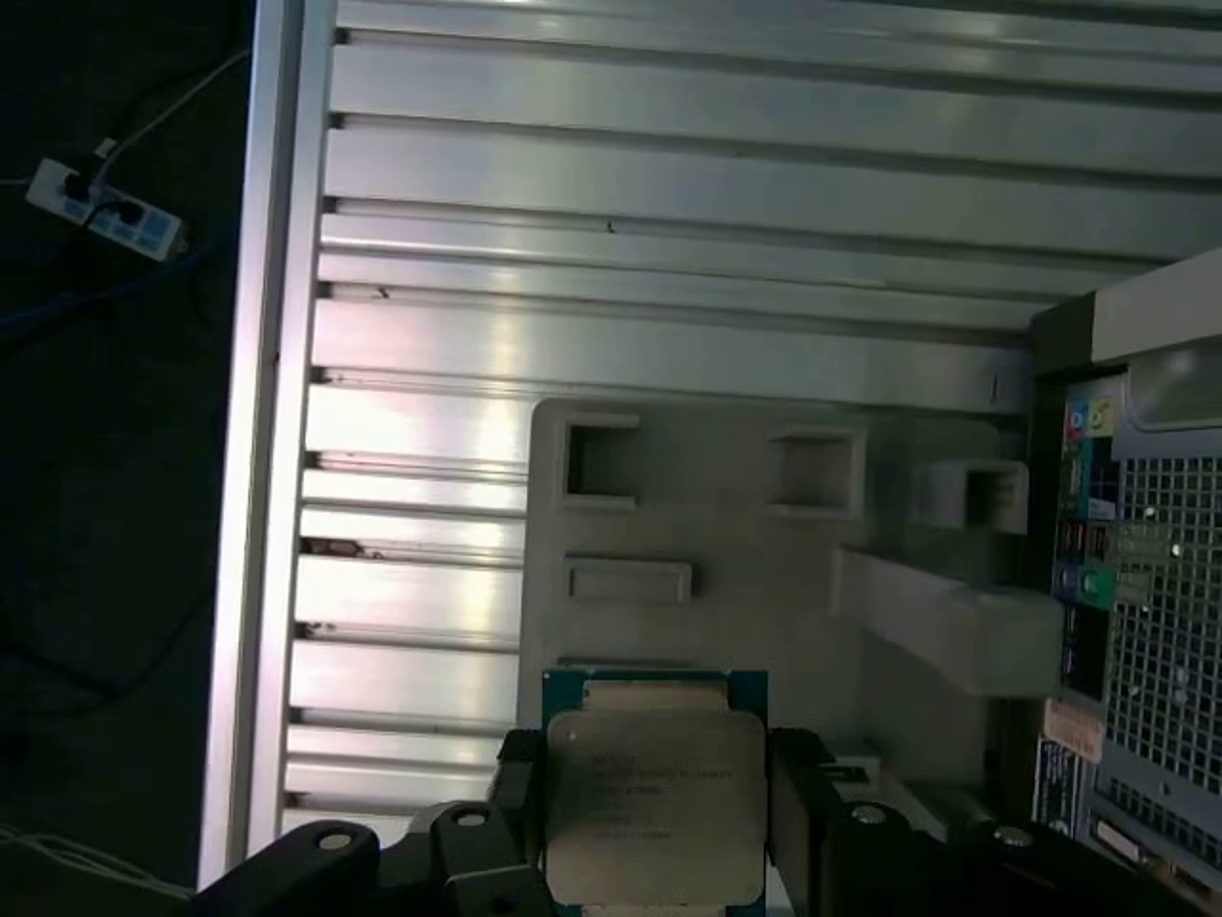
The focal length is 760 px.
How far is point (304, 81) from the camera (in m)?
0.350
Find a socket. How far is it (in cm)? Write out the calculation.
Location: (159, 234)
Endpoints: (98, 234), (117, 191)
Size in the image = sqrt((117 - 98)**2 + (234 - 191)**2) = 47 px
True size ~ 7.3 cm
Depth = focal length * true size / size in the image = 760 * 7.3 / 47 = 118.0 cm
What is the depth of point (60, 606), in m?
1.167
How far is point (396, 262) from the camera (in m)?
0.352
